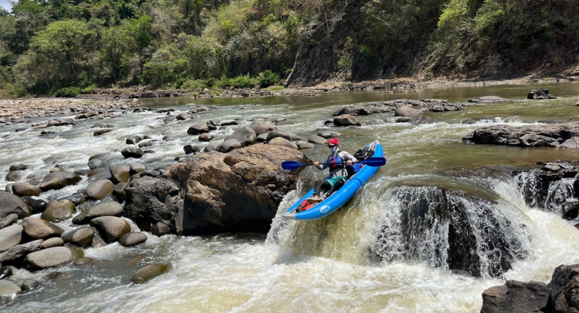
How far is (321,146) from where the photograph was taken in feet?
36.4

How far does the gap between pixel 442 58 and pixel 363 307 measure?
93.7 feet

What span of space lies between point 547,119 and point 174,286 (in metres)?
11.4

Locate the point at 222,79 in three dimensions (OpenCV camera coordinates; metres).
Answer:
(-8.73, -9.95, 48.44)

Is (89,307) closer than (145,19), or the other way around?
(89,307)

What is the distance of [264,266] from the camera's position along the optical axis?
245 inches

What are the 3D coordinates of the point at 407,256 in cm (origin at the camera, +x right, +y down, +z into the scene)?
(186, 157, 588)

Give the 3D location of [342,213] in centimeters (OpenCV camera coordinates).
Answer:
(94, 100, 662)

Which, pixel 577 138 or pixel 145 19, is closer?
pixel 577 138

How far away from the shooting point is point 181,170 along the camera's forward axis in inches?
333

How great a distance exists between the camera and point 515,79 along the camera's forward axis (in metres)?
24.0

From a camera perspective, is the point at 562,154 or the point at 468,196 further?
the point at 562,154

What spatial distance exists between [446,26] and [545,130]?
23156 mm

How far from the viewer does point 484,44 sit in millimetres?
26328

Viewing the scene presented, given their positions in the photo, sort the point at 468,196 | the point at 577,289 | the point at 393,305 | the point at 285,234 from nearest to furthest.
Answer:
the point at 577,289
the point at 393,305
the point at 468,196
the point at 285,234

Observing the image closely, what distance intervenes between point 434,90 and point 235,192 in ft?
67.3

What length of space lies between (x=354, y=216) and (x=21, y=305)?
17.2 feet

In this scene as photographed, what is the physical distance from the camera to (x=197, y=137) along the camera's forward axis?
48.1 ft

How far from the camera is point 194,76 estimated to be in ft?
173

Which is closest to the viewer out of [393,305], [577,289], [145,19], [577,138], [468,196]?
[577,289]

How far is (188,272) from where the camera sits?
20.1ft

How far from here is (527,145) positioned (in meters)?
8.67

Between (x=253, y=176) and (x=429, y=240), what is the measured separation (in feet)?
12.1
